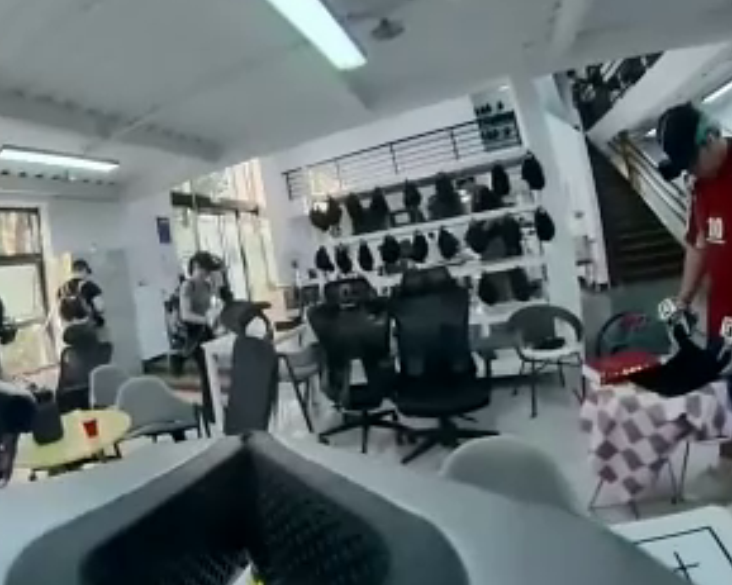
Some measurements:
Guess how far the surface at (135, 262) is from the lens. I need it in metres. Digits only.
4.43
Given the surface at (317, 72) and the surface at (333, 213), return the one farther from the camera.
surface at (333, 213)
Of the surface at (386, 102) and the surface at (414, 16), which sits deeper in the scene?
surface at (386, 102)
